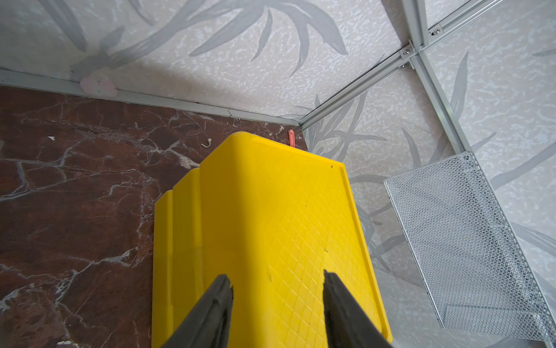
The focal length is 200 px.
[request] How far are you from the yellow case near x=271, y=227? Measure from the fingertips.
[reply] 5.2 centimeters
